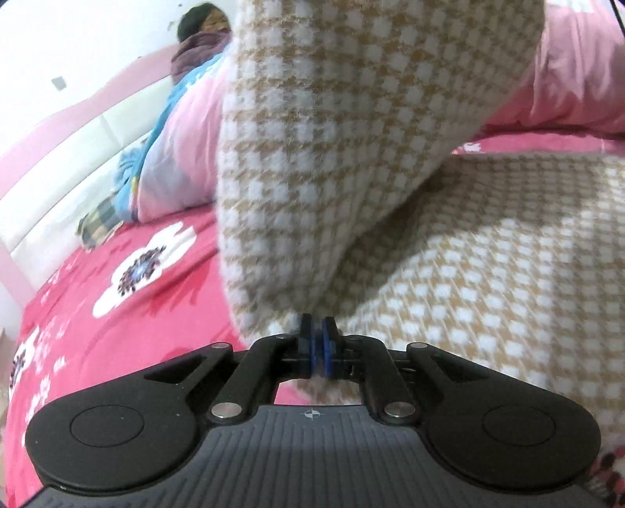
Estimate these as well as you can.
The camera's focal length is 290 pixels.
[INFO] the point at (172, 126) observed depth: 15.6 inches
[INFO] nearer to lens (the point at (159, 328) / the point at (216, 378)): The point at (216, 378)
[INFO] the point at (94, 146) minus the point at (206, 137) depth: 17.1 inches
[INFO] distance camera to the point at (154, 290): 13.4 inches
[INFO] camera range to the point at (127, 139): 35.4 inches
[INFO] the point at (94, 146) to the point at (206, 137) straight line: 33.1 inches
